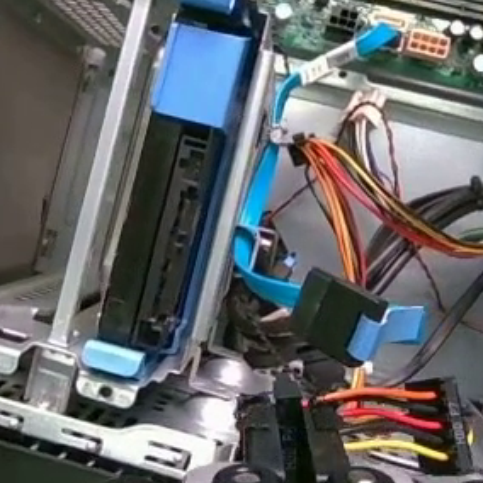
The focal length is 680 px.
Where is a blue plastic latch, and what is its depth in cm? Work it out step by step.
Pixel: (107, 357)
Opposite edges: (84, 352), (143, 367)
Size in the image = √((143 − 84)² + (367 − 352)²) = 61 px
Physical size ≈ 1.7 cm
Depth = focal length × physical size ÷ size in the image = 680 × 1.7 ÷ 61 = 19.0 cm
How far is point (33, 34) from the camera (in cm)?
27.4
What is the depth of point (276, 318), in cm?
27.4
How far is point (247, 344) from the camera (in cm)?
28.8
